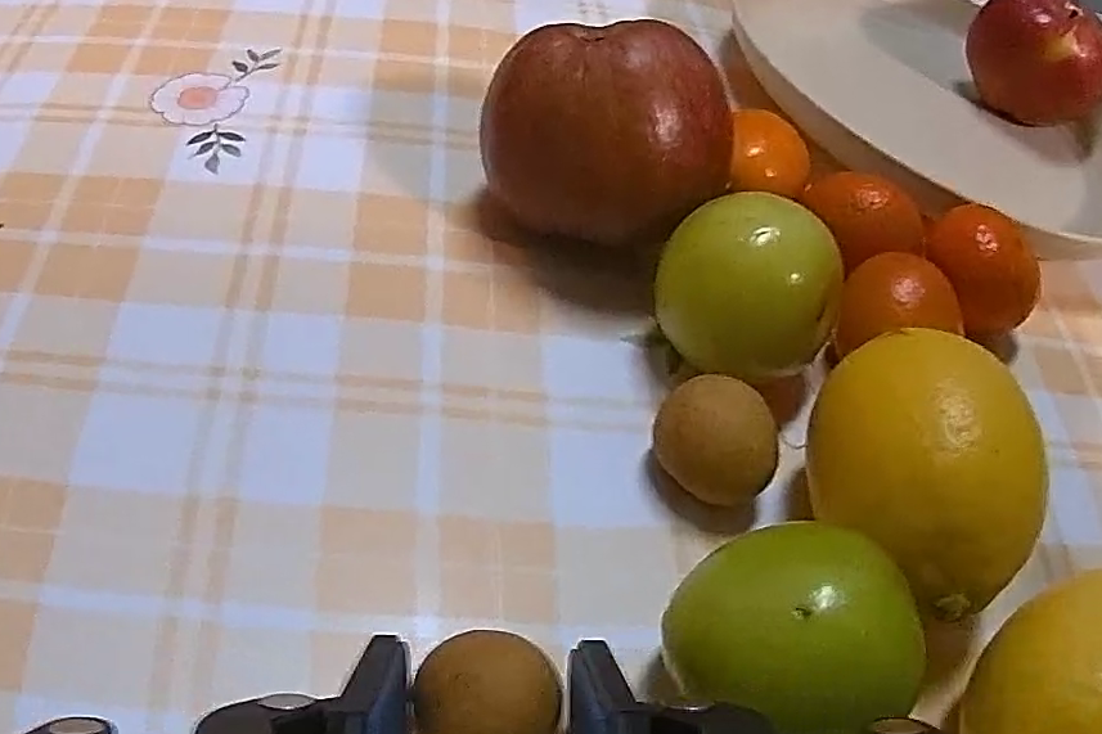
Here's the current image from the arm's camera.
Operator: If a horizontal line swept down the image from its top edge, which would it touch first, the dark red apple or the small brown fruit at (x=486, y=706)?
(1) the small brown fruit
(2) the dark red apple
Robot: 2
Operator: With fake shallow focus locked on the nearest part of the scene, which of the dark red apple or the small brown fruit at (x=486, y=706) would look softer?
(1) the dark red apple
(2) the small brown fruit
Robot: 1
